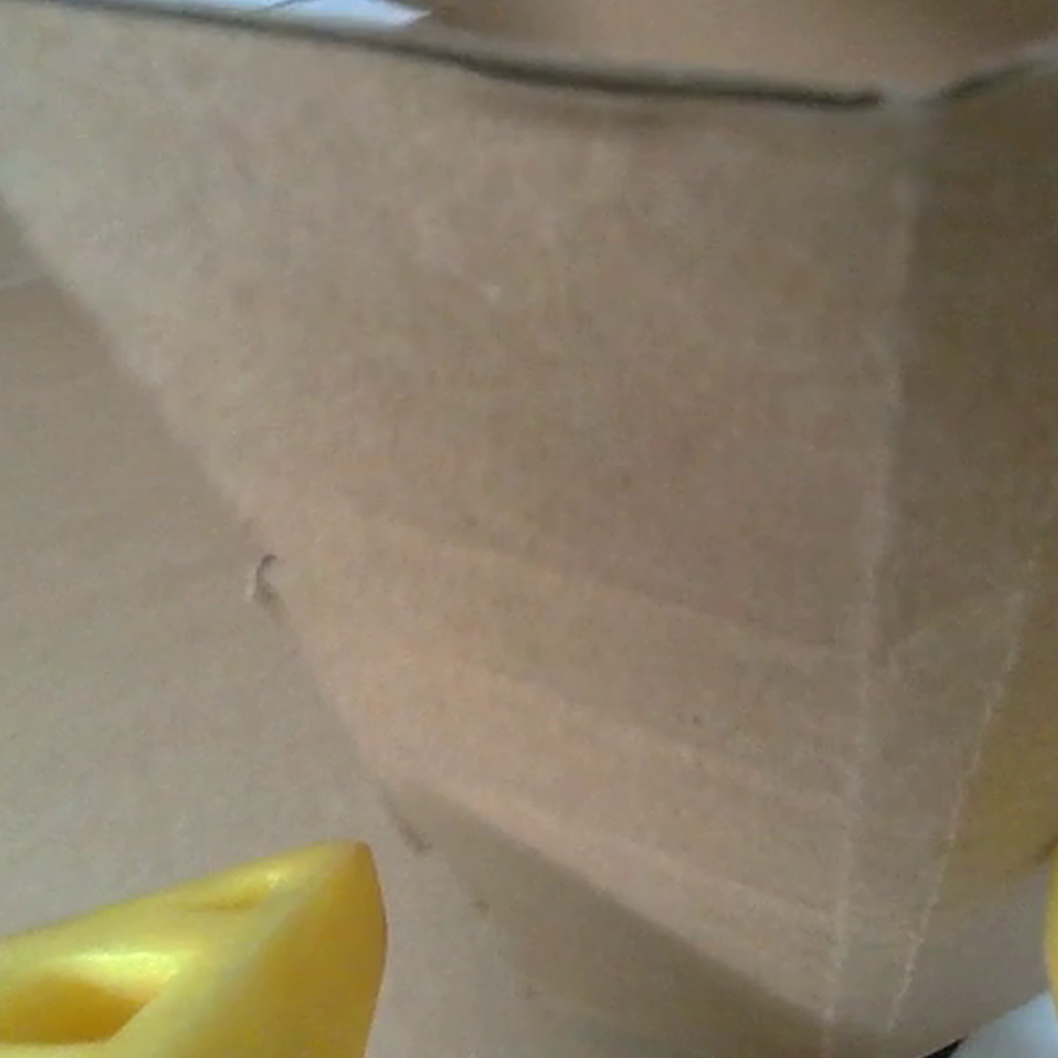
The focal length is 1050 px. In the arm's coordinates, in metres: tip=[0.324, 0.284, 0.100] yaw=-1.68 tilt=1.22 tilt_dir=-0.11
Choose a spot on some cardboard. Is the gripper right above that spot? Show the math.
Cardboard: pixel (800, 503)
Going straight down, the gripper lands at: (712, 894)
Error right in the picture ≈ 0.005 m
Error up in the picture ≈ 0.000 m
Picture right, in the arm's axes = (cos(yaw), sin(yaw)) = (cos(-1.68), sin(-1.68)) = (-0.109, -0.994)
Picture up, in the arm's axes = (-sin(yaw), cos(yaw)) = (0.994, -0.109)
Move = error right × picture right + error up × picture up = 0.005 × (-0.109, -0.994) + 0.000 × (0.994, -0.109) = (-0.001, -0.005) m
New position = tip + move = (0.324, 0.284) + (-0.001, -0.005) = (0.323, 0.279) m
Distance to move = √((-0.001)² + (-0.005)²) = 0.005 m
Lined up (within 0.02 m)? 0.005 < 0.02, so yes
